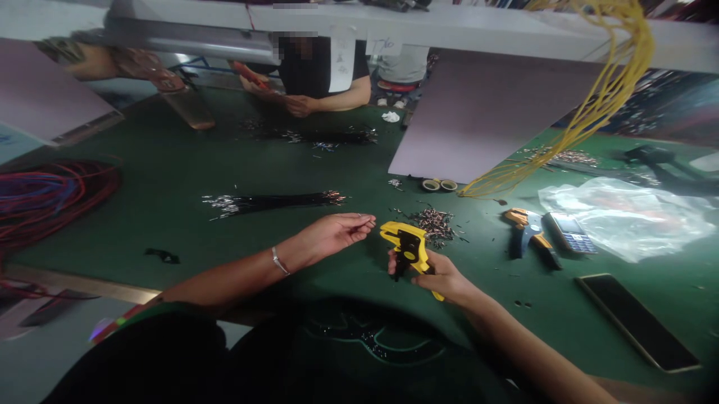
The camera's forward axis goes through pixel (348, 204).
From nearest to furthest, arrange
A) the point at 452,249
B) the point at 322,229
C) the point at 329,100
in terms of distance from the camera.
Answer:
1. the point at 322,229
2. the point at 452,249
3. the point at 329,100

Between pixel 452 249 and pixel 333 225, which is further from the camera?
pixel 452 249

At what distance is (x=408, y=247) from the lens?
25.8 centimetres

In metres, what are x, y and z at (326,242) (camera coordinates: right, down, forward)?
(-0.034, 0.076, 0.270)

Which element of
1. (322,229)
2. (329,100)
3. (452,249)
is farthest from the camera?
(329,100)

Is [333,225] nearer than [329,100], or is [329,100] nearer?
[333,225]

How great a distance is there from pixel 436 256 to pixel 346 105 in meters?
0.759

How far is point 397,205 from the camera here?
44.2cm

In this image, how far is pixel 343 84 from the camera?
203 mm

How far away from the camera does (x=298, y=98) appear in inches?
23.29

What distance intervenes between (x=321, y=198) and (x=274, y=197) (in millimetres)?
117

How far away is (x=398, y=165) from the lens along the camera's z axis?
1.572ft

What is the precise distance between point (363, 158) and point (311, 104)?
0.354 m

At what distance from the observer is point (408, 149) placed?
0.421 m

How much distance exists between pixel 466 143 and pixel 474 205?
20.8 centimetres

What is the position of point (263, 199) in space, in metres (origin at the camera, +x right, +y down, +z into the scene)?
(-0.210, -0.014, 0.436)

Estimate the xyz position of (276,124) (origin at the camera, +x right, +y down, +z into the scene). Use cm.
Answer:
(-25.6, -37.4, 63.1)

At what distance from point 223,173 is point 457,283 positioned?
0.613 m

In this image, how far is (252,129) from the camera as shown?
60.9cm

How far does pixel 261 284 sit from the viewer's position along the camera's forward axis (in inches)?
10.28

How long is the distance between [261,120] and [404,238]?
0.726 meters

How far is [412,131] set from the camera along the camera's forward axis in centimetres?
37.1
